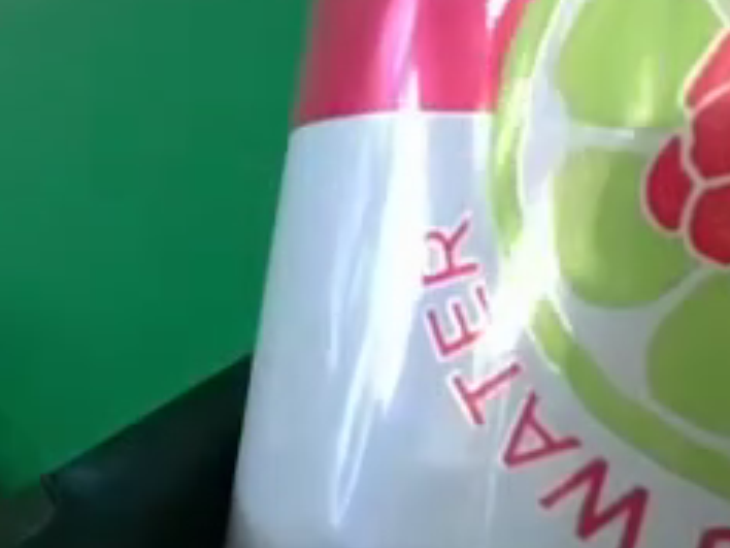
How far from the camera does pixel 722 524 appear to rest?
2.47 inches

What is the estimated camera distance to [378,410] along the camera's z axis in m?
0.071

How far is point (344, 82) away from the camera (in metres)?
0.077

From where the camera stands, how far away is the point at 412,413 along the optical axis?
0.069 meters

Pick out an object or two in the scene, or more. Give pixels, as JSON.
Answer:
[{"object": "tilted pink-and-white sparkling water can", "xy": [688, 246]}]

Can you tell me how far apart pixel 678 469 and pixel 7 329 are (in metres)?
0.280

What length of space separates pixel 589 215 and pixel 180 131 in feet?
0.657

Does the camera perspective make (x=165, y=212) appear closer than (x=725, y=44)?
No

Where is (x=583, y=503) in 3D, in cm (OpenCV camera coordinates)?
(1.4, 1.5, 6.4)

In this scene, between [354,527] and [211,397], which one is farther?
[211,397]

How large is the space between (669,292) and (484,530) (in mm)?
20

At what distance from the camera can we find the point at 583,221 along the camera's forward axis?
6.5 centimetres

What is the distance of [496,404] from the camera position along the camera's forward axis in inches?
2.62

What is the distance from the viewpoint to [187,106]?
24.8 cm

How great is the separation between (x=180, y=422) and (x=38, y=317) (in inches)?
9.19

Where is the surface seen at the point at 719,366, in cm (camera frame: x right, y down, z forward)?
(2.3, 0.6, 6.3)

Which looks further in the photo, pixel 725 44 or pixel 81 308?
pixel 81 308

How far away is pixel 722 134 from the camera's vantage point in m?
0.063
